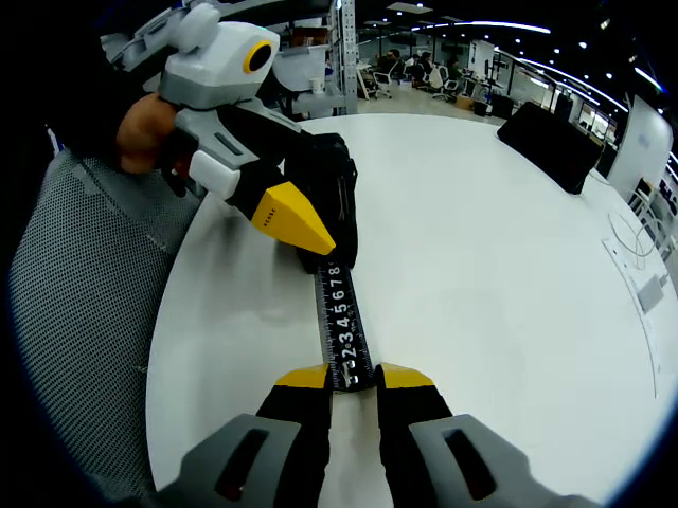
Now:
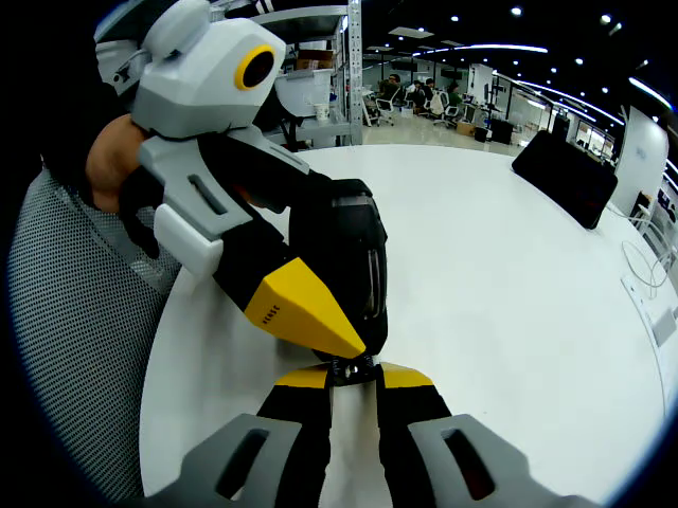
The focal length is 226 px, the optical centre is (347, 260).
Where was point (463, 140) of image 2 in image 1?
[461, 113]
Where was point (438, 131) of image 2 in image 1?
[436, 105]
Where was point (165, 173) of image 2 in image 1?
[198, 131]
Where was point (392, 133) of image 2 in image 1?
[390, 106]
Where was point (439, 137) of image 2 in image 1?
[437, 109]
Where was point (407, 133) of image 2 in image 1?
[405, 106]
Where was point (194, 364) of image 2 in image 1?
[206, 291]
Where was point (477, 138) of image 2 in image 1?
[476, 112]
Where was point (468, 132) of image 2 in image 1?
[468, 106]
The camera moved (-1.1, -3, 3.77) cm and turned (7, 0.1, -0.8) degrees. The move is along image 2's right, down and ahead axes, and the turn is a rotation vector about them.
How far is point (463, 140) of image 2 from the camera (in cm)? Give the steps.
In image 1: (461, 113)
Lens distortion: too large to triangulate
Depth ≈ 314.8 cm
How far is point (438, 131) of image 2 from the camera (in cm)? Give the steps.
In image 1: (436, 105)
Lens distortion: too large to triangulate
Depth ≈ 343.2 cm
